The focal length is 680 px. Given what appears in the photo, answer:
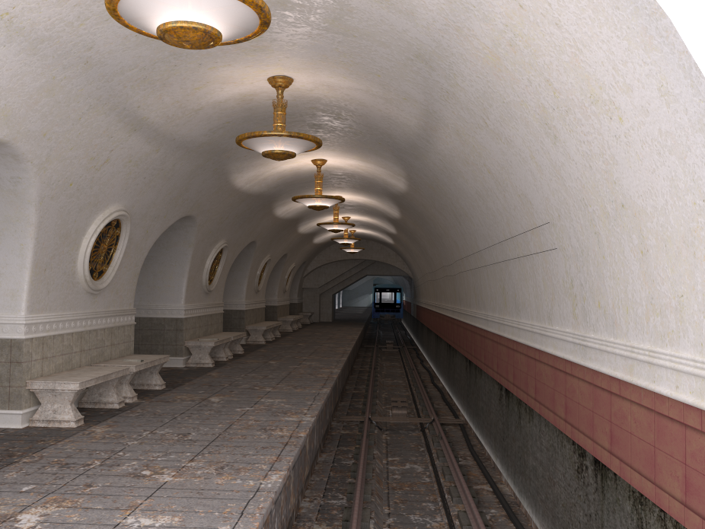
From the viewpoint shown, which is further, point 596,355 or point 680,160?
point 596,355

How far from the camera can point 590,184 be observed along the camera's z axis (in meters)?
4.66

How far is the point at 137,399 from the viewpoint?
938cm

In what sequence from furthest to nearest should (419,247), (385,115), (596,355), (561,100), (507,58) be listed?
(419,247)
(385,115)
(596,355)
(507,58)
(561,100)

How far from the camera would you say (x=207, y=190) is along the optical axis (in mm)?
11679

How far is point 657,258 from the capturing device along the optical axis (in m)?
3.92

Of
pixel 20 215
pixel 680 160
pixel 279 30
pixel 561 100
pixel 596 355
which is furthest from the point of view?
pixel 20 215

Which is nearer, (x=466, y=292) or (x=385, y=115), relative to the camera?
(x=385, y=115)

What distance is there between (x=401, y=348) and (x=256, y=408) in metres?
21.7

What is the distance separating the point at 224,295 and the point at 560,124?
15.7m

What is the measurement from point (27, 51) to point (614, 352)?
503cm

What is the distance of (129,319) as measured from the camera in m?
10.5

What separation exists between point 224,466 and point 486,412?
6341mm

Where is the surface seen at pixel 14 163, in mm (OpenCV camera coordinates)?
(-3315, -994, 6579)

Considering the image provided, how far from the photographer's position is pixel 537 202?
6127mm

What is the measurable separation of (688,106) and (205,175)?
28.9 ft

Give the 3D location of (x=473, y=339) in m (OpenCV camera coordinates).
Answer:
(2.18, 1.34, 12.16)

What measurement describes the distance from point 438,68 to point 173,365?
9367mm

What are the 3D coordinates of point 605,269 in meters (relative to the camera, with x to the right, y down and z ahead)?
(1.80, 0.03, 4.84)

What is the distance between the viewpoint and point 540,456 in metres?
7.45

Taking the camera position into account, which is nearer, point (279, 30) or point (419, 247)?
point (279, 30)

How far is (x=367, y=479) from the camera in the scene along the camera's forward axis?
9228 mm

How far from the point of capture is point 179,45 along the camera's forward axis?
4191 mm
